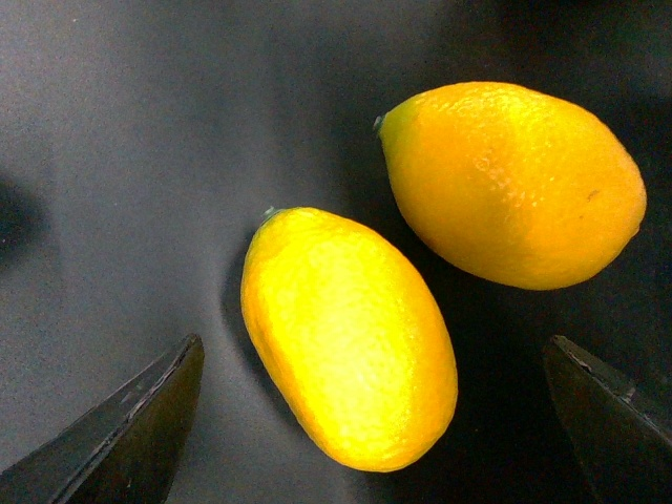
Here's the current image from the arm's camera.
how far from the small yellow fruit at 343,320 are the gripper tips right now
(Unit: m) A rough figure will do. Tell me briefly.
The small yellow fruit at 343,320 sits 0.01 m from the gripper's fingertips.

